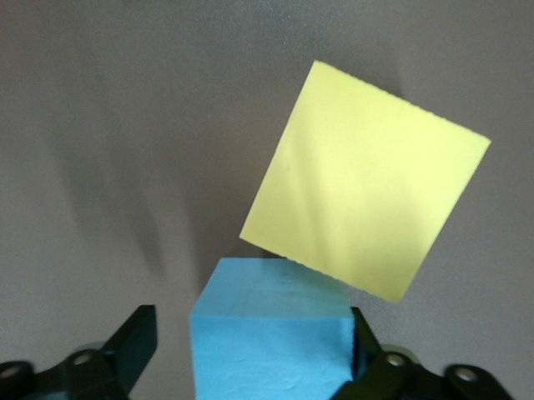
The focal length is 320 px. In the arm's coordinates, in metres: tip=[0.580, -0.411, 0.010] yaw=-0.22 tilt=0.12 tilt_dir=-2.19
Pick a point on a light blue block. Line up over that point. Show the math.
Light blue block: at (271, 334)
Going straight down, the gripper lands at: (249, 325)
Error right in the image ≈ 0.013 m
Error up in the image ≈ 0.023 m, after correcting for the viewing angle (in raw pixels, the point is below the landing spot)
Image right, in the arm's axes = (cos(yaw), sin(yaw)) = (cos(-0.22), sin(-0.22)) = (0.976, -0.218)
Image up, in the arm's axes = (-sin(yaw), cos(yaw)) = (0.218, 0.976)
Move = error right × image right + error up × image up = 0.013 × (0.976, -0.218) + 0.023 × (0.218, 0.976) = (0.018, 0.020) m
New position = tip + move = (0.580, -0.411) + (0.018, 0.020) = (0.598, -0.391) m
Length of the move = √(0.018² + 0.020²) = 0.027 m
Lined up before moving (within 0.02 m)? 0.027 ≥ 0.02, so no
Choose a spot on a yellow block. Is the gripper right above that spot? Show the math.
Yellow block: at (366, 180)
Going straight down, the gripper lands at: (249, 325)
Error right in the image ≈ 0.045 m
Error up in the image ≈ 0.079 m
Image right, in the arm's axes = (cos(yaw), sin(yaw)) = (cos(-0.22), sin(-0.22)) = (0.976, -0.218)
Image up, in the arm's axes = (-sin(yaw), cos(yaw)) = (0.218, 0.976)
Move = error right × image right + error up × image up = 0.045 × (0.976, -0.218) + 0.079 × (0.218, 0.976) = (0.061, 0.067) m
New position = tip + move = (0.580, -0.411) + (0.061, 0.067) = (0.641, -0.344) m
Length of the move = √(0.061² + 0.067²) = 0.091 m
Lined up (within 0.02 m)? 0.091 ≥ 0.02, so no
